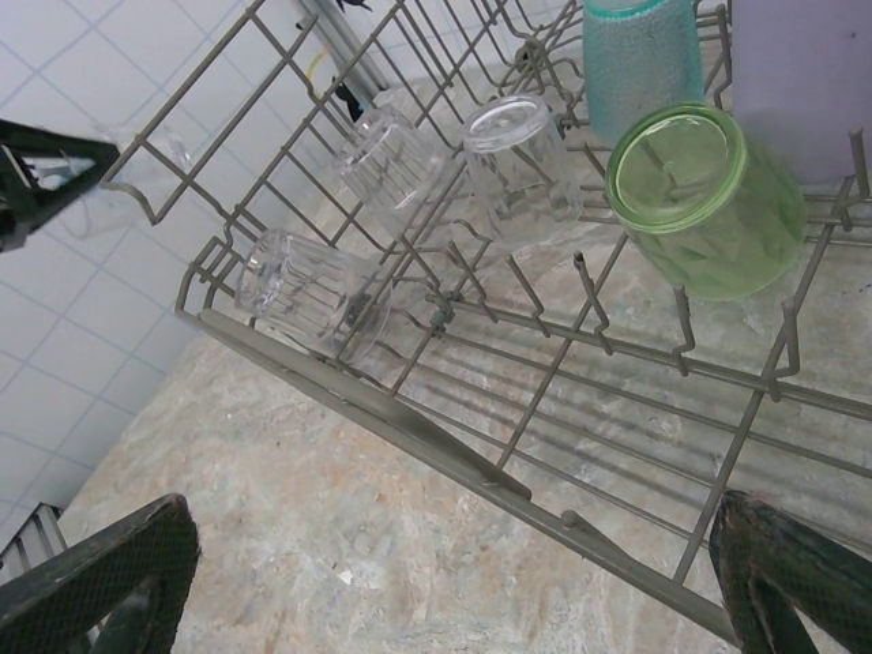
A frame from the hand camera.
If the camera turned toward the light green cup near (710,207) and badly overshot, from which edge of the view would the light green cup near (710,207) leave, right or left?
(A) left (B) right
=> A
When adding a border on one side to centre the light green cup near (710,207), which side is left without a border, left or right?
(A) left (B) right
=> A
